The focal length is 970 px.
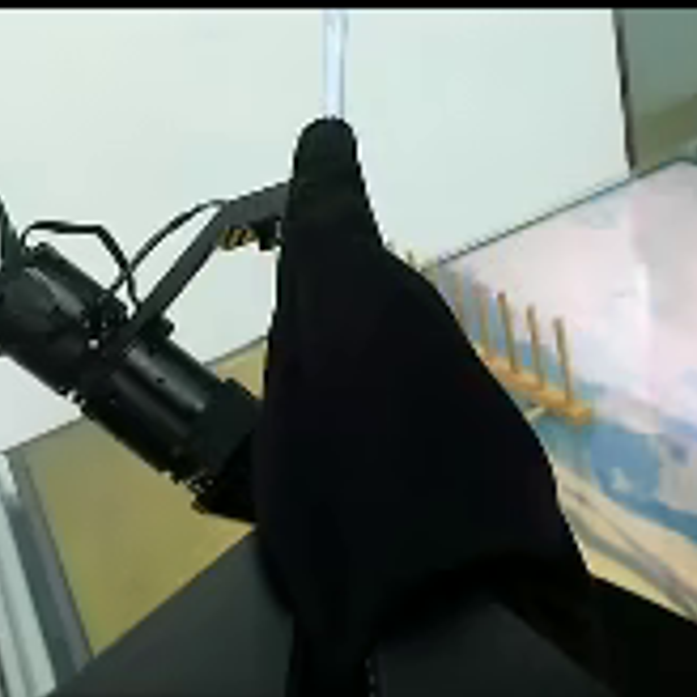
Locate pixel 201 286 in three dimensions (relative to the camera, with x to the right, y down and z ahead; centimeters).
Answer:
(-17.4, -7.3, 115.9)

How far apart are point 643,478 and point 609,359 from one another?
7.48 inches

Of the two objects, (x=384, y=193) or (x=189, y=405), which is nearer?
(x=189, y=405)

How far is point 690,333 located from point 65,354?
621mm

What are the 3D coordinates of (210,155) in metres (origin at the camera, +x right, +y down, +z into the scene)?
(-0.154, -0.214, 1.096)

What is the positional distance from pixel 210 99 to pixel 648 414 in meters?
0.571

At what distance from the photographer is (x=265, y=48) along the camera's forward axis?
1081 mm

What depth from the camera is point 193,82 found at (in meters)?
1.063

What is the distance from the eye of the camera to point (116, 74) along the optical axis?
1.029 metres

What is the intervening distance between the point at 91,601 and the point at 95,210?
17.43 inches

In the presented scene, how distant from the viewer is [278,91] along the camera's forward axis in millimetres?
1102

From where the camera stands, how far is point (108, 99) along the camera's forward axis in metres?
1.034

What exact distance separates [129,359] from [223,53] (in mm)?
590

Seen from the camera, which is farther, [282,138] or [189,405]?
[282,138]

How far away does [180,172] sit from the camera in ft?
3.569

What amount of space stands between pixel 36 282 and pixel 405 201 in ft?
2.266

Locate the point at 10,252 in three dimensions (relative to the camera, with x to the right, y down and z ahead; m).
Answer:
(-0.199, -0.056, 0.574)

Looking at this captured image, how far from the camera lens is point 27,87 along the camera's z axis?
0.999 metres

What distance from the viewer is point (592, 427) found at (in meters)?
0.849

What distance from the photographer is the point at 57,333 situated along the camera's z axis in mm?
575
